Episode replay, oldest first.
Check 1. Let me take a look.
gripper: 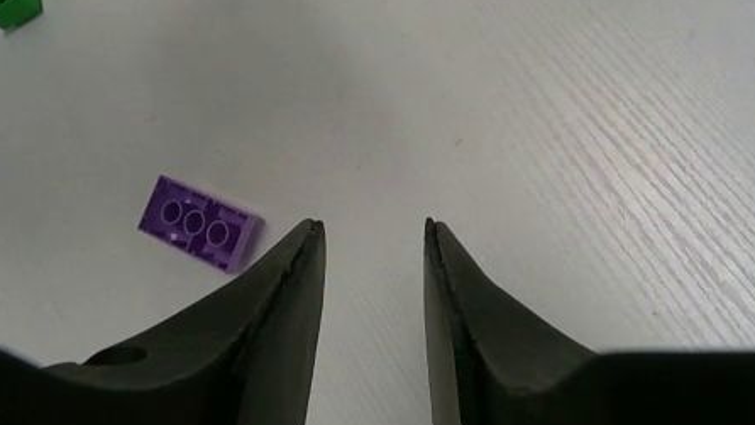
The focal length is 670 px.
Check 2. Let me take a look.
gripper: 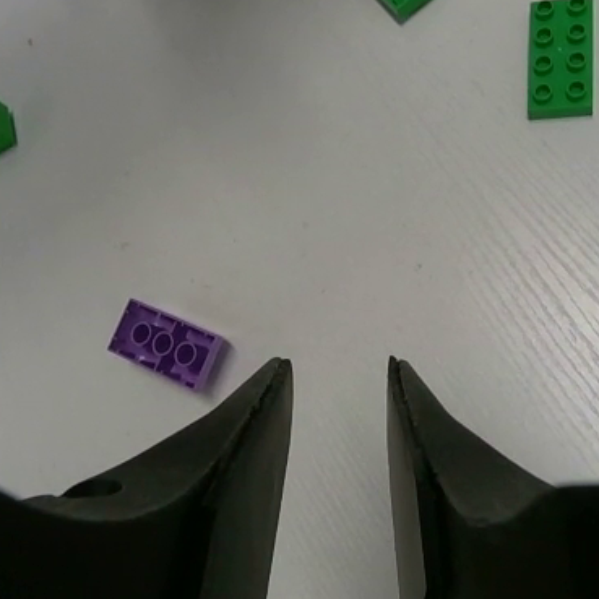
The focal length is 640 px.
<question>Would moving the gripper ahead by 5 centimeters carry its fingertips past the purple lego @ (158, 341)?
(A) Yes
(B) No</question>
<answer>(B) No</answer>
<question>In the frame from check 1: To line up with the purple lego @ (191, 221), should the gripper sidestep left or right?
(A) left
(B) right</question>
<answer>(A) left</answer>
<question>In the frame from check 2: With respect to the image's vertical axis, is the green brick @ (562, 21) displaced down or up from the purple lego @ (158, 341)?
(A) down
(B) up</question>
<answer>(B) up</answer>
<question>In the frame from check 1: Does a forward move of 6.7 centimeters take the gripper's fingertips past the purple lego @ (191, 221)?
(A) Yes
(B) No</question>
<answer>(B) No</answer>
